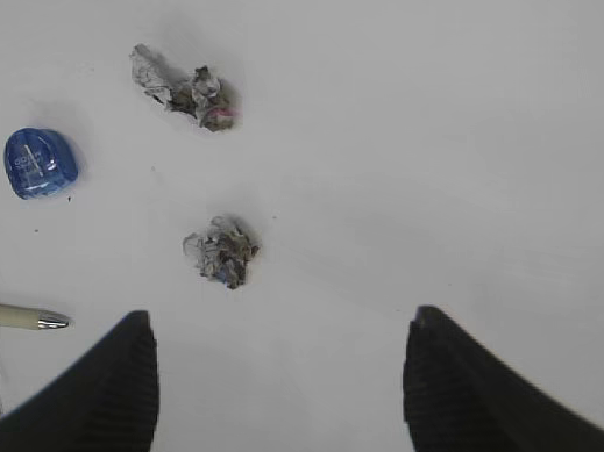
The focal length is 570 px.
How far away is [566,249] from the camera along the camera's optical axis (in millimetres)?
322

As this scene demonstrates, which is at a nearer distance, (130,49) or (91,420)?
(91,420)

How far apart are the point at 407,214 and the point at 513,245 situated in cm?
6.0

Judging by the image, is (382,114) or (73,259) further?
(73,259)

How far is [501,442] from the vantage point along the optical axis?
0.250 feet

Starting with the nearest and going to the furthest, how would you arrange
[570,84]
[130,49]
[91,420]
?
1. [91,420]
2. [570,84]
3. [130,49]

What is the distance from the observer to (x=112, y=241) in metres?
0.351

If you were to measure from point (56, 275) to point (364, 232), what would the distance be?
0.638 feet

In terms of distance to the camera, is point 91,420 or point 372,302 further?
point 372,302

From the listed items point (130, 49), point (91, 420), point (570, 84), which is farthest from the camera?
point (130, 49)

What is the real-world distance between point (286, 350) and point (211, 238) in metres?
0.082

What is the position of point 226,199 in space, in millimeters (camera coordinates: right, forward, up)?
(-45, 340, 16)

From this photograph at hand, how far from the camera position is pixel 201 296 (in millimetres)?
348

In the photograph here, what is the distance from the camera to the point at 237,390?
35.2 centimetres

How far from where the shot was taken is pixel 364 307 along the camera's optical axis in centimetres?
33.8

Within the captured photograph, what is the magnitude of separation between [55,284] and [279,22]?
0.213 meters

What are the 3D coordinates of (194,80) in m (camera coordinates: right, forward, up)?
(-0.062, 0.324, 0.084)

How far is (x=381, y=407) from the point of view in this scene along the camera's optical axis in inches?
13.50

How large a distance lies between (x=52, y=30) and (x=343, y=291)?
237mm

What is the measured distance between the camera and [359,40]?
32.2 centimetres

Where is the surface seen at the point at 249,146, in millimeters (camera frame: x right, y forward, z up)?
(-31, 335, 47)

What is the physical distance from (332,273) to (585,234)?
0.140 meters

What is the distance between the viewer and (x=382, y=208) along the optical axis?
0.330m
